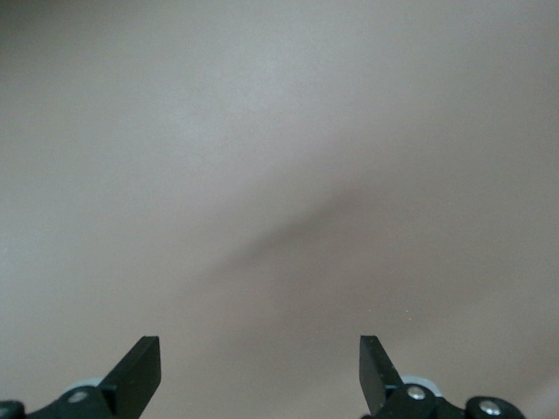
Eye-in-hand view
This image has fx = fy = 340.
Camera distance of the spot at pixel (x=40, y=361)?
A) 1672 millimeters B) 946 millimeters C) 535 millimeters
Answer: C) 535 millimeters
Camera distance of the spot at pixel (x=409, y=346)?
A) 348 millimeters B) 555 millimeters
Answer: B) 555 millimeters
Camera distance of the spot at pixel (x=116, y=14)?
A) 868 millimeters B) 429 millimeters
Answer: B) 429 millimeters
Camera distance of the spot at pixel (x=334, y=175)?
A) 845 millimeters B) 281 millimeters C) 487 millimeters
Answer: C) 487 millimeters
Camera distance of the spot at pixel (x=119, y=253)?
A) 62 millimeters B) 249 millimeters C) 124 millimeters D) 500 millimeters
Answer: D) 500 millimeters
